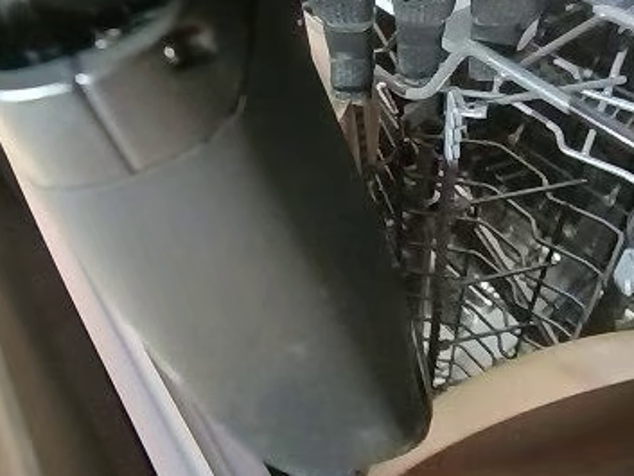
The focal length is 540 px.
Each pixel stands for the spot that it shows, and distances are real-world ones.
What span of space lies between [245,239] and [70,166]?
18mm

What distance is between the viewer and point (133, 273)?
0.214 ft

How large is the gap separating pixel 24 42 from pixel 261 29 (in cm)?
2.2

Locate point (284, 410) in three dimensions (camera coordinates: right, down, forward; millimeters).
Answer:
(-4, 25, 83)

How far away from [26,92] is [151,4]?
0.045 ft

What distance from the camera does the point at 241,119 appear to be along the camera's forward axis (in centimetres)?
5.3

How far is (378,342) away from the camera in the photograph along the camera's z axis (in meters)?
0.081

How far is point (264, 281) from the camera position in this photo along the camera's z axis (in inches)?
2.54

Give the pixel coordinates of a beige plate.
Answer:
[593, 424]

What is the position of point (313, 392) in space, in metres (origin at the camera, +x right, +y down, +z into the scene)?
(0.000, 0.022, 0.080)

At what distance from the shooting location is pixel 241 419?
0.280 ft

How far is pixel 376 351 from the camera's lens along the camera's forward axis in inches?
3.20

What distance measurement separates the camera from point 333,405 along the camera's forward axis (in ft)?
0.275

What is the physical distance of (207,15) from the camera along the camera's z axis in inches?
1.91
